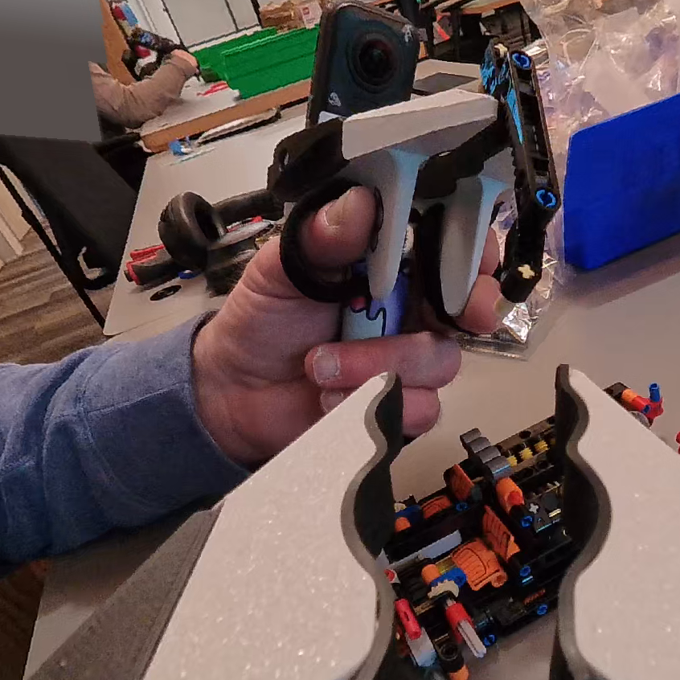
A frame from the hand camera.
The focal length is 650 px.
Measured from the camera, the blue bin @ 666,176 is 44.8 cm away.
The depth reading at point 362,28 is 31.5 cm.
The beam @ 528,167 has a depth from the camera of 15.7 cm.
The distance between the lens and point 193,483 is 35.9 cm.
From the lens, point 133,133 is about 205.2 cm away.
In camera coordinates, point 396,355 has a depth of 26.0 cm.
